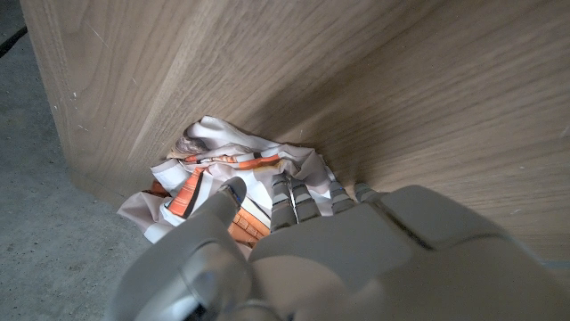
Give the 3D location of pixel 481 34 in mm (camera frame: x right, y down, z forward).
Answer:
(93, -56, 92)

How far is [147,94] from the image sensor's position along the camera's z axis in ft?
0.620

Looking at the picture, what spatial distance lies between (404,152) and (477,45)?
7.1cm

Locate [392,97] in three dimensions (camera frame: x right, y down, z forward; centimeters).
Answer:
(7.0, -4.0, 12.4)

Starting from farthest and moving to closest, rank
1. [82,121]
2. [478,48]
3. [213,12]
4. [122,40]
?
[82,121]
[122,40]
[213,12]
[478,48]

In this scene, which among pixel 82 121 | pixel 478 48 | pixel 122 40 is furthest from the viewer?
pixel 82 121

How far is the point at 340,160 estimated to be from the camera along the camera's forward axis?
0.582 ft

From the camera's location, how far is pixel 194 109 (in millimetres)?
184

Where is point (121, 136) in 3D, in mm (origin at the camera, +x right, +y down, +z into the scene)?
(-216, -37, 270)

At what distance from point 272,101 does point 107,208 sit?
0.907 m

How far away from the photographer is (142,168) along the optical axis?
1.086 feet

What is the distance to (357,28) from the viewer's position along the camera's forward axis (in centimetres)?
10.4

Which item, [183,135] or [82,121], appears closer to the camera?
[183,135]

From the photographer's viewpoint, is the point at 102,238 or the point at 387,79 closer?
the point at 387,79

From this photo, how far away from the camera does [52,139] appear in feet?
2.368

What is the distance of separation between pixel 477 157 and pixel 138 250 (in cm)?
98.2

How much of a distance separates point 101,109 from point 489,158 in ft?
1.222

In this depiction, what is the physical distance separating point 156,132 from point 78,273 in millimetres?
772

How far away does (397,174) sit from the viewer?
17.0cm

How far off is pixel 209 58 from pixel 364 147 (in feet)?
0.435

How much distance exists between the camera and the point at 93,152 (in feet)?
1.139

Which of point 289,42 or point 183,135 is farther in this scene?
point 183,135

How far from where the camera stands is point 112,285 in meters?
0.700
